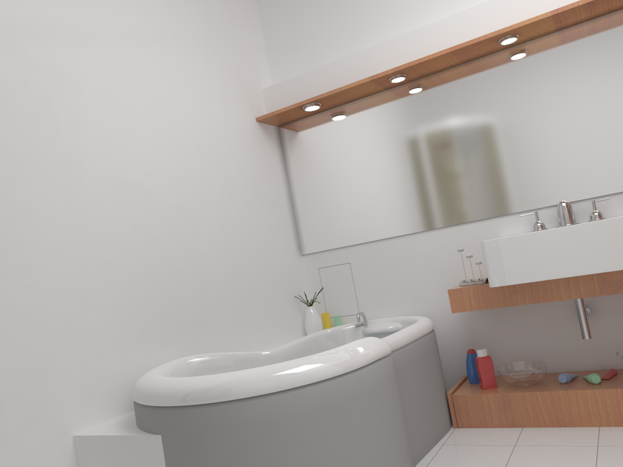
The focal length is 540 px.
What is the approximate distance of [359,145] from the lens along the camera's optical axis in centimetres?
338

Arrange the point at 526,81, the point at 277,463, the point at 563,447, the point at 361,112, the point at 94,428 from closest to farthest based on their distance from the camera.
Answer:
1. the point at 277,463
2. the point at 94,428
3. the point at 563,447
4. the point at 526,81
5. the point at 361,112

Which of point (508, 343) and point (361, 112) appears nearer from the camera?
point (508, 343)

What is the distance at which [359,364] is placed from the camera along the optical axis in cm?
180

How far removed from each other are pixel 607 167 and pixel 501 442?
145 centimetres

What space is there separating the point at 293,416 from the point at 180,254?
4.02 feet

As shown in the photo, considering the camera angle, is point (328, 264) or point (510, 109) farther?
point (328, 264)

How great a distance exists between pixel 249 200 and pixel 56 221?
1.29 meters

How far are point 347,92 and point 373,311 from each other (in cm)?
134

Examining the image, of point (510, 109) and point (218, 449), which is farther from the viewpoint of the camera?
point (510, 109)

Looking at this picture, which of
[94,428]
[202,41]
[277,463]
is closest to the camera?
[277,463]

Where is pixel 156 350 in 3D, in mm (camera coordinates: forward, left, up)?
(2388, 688, -518)

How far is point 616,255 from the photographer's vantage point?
223 centimetres

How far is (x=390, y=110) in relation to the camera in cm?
327

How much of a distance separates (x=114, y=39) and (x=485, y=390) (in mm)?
2502

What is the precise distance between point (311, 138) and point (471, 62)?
1.09 meters

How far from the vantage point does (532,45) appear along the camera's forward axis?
2.87 metres

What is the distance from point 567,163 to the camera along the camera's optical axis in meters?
2.80

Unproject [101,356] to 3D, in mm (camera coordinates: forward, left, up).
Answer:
(2144, 835, -487)

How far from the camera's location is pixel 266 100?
3.56m

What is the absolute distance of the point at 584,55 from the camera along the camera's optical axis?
2.75 m

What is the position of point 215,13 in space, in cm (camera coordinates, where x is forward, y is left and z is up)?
(328, 58, 134)

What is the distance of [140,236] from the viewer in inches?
95.8
